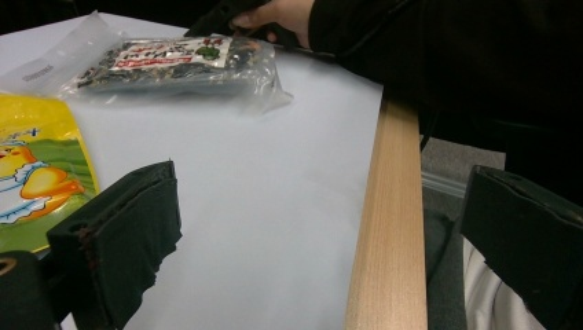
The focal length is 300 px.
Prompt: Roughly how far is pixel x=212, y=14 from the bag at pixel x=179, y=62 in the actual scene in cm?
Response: Approximately 13.3 cm

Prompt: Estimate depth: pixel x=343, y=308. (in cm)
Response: Approximately 15.5 cm

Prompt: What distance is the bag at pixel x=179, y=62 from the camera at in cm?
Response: Approximately 30.3 cm

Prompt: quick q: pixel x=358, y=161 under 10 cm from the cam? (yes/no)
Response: No

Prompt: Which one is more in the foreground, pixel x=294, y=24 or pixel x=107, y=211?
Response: Pixel x=107, y=211

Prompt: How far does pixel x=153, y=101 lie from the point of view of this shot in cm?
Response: Approximately 29.5 cm

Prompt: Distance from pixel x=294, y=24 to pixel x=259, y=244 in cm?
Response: Approximately 30.9 cm

